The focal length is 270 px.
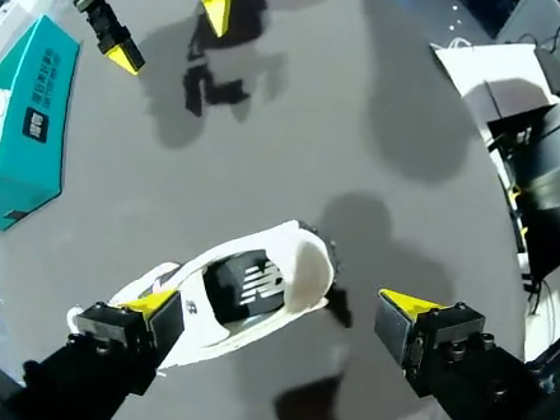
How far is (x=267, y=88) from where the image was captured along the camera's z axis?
0.31 metres

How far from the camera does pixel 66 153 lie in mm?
351

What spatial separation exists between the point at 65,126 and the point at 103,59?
14.6 centimetres

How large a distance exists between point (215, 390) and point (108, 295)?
7.38 inches

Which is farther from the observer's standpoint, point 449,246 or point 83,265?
point 83,265

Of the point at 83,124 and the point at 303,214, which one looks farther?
the point at 83,124

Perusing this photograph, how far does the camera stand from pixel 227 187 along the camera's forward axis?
0.30 metres

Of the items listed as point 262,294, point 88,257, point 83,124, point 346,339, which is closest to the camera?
point 262,294

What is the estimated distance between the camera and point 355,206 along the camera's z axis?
27.3 cm

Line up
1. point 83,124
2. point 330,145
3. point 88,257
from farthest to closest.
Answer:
point 83,124 > point 88,257 > point 330,145

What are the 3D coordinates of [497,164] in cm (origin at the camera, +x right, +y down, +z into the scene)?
(28.5, -5.6, 26.7)

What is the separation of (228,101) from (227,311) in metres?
0.24

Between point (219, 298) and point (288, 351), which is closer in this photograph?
point (219, 298)

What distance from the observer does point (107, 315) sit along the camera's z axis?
6.3 cm

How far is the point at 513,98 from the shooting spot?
44.7 cm

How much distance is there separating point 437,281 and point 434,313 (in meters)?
0.22

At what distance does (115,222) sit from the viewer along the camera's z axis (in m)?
0.32

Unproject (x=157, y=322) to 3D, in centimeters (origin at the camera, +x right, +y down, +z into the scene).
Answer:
(-4.1, 3.8, 7.8)

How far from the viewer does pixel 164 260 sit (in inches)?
11.70

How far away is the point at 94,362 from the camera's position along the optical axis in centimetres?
4.7

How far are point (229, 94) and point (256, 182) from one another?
12.2 centimetres

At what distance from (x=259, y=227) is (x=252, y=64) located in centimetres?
21.1

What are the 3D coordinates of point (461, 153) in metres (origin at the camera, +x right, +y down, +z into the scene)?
(0.213, -0.065, 0.261)
